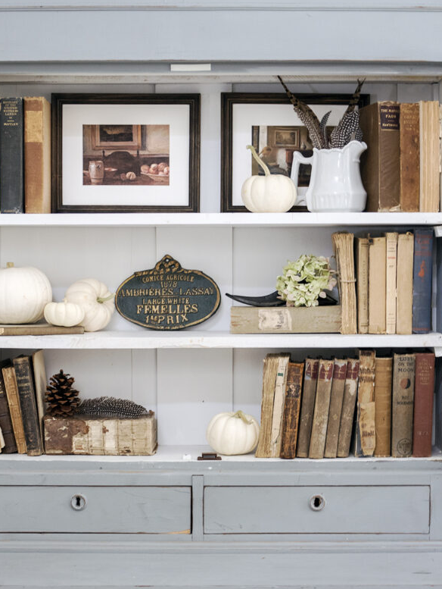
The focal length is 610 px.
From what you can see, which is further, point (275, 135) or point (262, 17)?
point (275, 135)

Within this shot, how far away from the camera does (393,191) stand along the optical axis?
65.1 inches

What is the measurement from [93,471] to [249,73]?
1128 mm

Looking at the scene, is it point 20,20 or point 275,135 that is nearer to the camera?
point 20,20

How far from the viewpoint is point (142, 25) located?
150 centimetres

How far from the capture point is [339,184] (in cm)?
168

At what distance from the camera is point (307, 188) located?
1797 mm

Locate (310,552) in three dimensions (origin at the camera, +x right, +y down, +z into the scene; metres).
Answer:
(0.23, 0.66, 1.58)

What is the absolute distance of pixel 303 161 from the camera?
5.79 ft

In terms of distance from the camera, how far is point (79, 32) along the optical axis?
1502 mm

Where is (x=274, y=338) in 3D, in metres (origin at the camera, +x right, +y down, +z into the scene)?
(0.14, 0.12, 1.65)

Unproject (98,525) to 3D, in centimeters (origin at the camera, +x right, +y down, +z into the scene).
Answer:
(-32, 61, 161)

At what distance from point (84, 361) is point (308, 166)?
914 millimetres

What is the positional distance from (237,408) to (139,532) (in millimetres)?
480

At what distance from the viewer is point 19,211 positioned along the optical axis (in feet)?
5.41

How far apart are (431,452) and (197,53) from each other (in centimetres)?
124

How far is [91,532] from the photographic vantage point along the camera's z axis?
1.61 metres

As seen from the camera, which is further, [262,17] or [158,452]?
[158,452]

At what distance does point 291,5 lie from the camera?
59.1 inches

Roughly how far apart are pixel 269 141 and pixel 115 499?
43.5 inches

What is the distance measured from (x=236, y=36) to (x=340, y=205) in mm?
529
